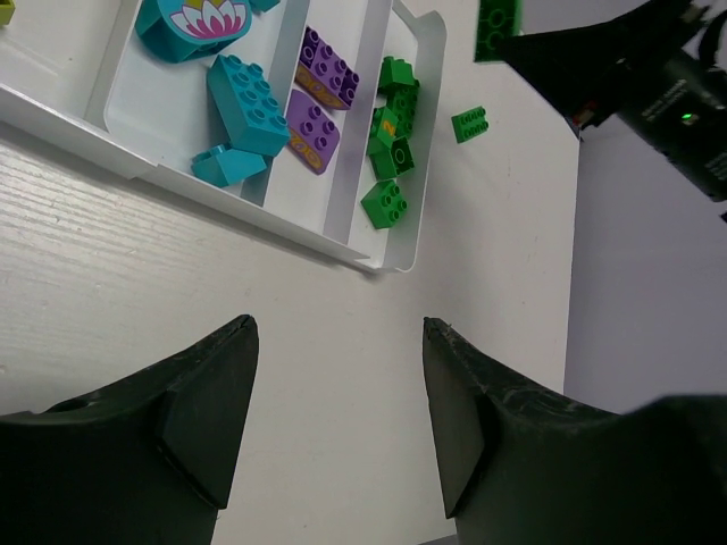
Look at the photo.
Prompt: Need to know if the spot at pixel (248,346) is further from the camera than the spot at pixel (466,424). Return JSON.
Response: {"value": true}

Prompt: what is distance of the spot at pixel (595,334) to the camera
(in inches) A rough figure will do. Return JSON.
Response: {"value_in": 31}

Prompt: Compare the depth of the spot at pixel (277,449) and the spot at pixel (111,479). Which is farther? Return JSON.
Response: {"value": "spot at pixel (277,449)"}

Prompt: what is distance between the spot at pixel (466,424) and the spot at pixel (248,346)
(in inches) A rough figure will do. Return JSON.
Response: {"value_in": 3}

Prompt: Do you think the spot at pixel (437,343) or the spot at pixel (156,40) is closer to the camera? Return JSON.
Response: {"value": "spot at pixel (437,343)"}

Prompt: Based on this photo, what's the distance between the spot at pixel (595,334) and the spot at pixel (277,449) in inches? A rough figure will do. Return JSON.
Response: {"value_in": 27}

